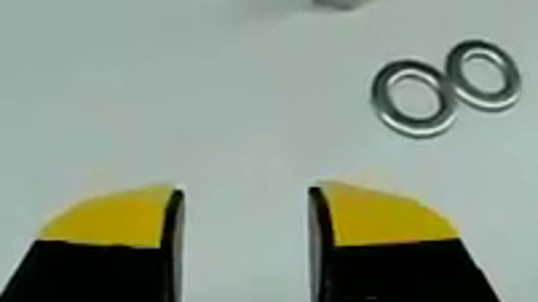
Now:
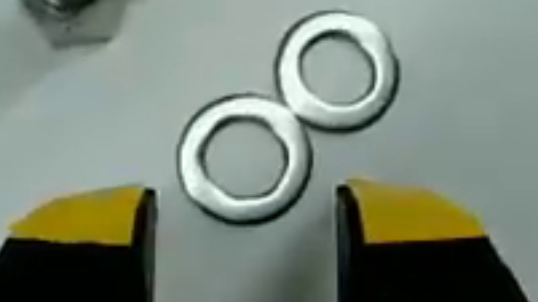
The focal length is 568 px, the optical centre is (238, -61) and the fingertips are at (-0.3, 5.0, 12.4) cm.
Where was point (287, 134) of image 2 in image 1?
[445, 95]
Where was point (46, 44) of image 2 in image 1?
out of view
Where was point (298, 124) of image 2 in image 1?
[453, 93]
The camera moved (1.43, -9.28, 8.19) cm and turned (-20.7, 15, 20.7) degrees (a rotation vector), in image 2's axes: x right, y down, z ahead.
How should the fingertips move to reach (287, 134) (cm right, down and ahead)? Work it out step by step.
Match in image 1: (445, 95)
Lens distortion: large, but it mostly cancels out here
Corrected for the turn = (445, 95) rotated by (20.7, -15, -20.7) degrees = (290, -165)
Parallax in y = -165 - 134 = -299 px
Pixels from centre = -165 - (-61) = -104 px
Depth = (focal length * move down - pixels from centre * move ahead) / parallax = (568 * (-9.28) - (-104) * 8.19) / (-299) = (-5271.04 - (-851.76)) / (-299) = -4419.28 / (-299) = 14.8 cm
Right of the camera ≈ 1.3 cm
Down from the camera ≈ 5.3 cm
From the fingertips = (right, down, depth) - fingertips = (1.3, 5.3, 14.8) - (-0.3, 5.0, 12.4) = (1.6, 0.3, 2.4) cm
Would closing now pinch that exact spot? no
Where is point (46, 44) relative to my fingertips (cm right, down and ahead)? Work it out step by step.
Match in image 1: out of view, so can't triangulate
Depth ≈ 15.7 cm
Right of the camera ≈ -5.6 cm
Down from the camera ≈ 3.1 cm
From the fingertips = (right, down, depth) - fingertips = (-5.6, 3.1, 15.7) - (-0.3, 5.0, 12.4) = (-5.3, -1.9, 3.3) cm
Would closing now pinch that exact spot? no
